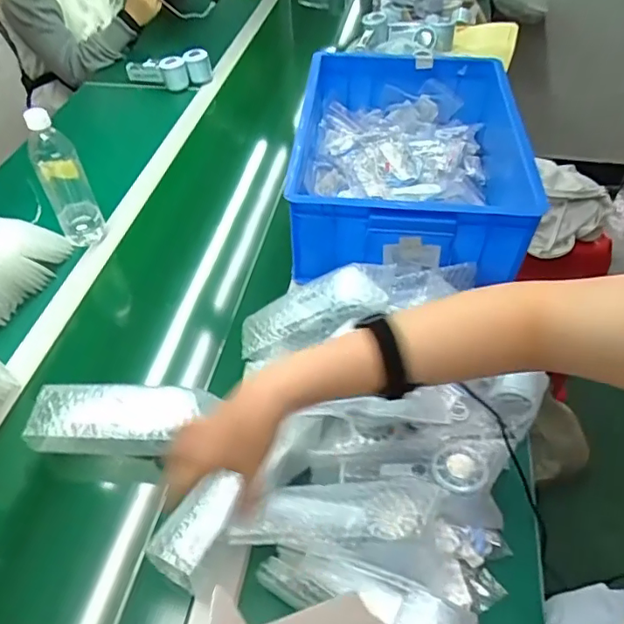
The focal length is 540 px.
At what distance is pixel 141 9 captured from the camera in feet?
4.432

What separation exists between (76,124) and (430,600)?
1542 millimetres

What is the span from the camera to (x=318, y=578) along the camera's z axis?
1.634ft

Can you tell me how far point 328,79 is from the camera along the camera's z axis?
98.3cm

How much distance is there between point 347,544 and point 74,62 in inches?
51.20

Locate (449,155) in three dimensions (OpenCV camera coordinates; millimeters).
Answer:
(230, -262, 896)

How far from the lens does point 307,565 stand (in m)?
0.503

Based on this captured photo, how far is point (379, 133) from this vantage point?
90.7cm

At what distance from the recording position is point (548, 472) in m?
1.307

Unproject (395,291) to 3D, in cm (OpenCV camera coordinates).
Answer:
(11.4, -2.8, 73.0)

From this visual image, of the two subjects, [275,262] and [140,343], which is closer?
[275,262]

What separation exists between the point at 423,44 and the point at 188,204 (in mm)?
989

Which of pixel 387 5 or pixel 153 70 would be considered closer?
pixel 153 70

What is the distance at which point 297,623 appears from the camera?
30.4 centimetres

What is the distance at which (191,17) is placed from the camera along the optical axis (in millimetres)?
1453

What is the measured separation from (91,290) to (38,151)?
0.297 meters

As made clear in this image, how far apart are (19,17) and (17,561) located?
3.897ft

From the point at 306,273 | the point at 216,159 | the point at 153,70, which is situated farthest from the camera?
the point at 216,159

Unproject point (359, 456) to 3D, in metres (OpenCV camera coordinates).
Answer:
(0.051, 0.154, 0.570)

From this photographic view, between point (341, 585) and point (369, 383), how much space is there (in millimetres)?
231

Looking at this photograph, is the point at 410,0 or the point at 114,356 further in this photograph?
the point at 410,0

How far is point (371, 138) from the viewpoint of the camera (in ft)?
2.942

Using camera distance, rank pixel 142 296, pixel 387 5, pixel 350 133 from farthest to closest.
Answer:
pixel 142 296 → pixel 387 5 → pixel 350 133
